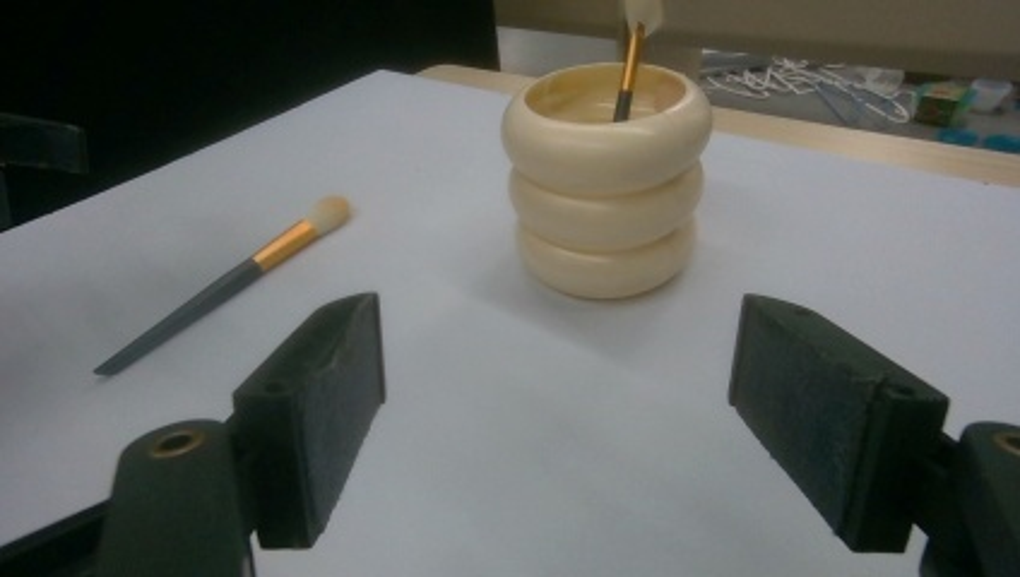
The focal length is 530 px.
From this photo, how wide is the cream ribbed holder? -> 97mm
